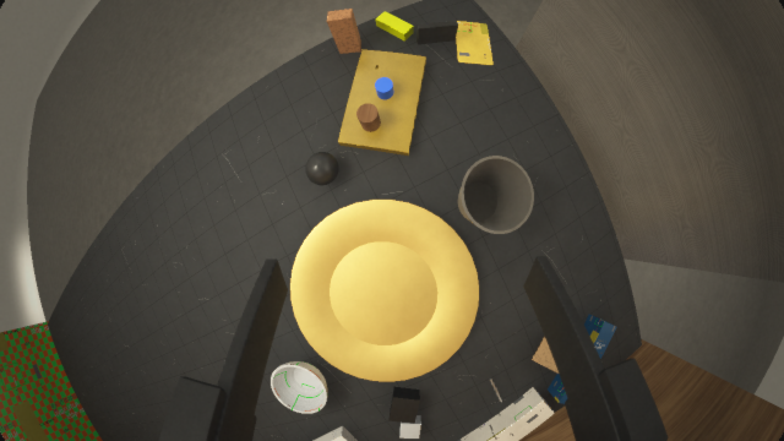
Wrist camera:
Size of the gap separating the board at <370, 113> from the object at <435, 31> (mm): 31
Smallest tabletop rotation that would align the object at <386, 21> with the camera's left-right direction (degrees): 39
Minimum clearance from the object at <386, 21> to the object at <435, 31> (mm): 13
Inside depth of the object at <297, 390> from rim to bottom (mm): 40
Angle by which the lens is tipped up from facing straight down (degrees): 4
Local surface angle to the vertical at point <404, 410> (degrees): 90
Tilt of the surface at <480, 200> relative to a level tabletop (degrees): 0
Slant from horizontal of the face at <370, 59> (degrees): 1
